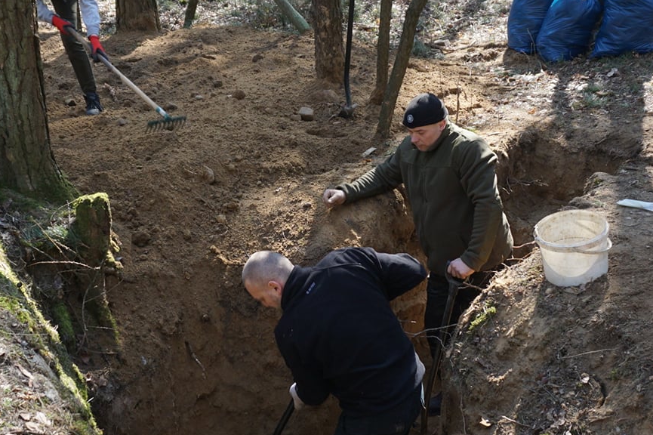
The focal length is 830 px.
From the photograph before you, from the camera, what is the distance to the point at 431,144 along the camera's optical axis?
539 cm

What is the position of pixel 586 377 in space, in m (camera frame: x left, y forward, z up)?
(-1.38, 4.53, -0.86)

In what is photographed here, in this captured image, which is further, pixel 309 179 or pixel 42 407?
pixel 309 179

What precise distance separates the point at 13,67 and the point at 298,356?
8.42 feet

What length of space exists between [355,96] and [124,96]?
7.10ft

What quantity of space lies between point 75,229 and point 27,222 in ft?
1.05

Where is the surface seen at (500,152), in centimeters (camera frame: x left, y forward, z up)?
(-144, 695, 54)

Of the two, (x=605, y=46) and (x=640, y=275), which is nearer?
(x=640, y=275)

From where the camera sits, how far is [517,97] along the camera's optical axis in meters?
8.32

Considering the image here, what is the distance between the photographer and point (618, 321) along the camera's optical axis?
15.3 ft

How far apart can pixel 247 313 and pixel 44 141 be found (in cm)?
186

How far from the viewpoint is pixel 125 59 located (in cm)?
866

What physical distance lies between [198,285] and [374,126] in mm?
2424

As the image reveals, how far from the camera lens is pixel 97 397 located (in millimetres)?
5117

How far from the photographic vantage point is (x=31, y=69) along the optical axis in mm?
5165

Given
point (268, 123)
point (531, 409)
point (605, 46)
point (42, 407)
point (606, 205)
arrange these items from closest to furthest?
point (42, 407)
point (531, 409)
point (606, 205)
point (268, 123)
point (605, 46)

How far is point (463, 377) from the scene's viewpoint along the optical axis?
17.4ft

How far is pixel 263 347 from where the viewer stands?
20.0 feet

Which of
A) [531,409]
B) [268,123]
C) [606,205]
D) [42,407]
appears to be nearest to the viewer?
[42,407]

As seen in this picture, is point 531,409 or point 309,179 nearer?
point 531,409

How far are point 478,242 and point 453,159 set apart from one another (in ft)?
1.83

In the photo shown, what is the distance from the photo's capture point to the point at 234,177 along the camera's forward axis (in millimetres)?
6495

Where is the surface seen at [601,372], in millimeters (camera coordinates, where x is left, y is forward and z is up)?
(-1452, 4493, -821)
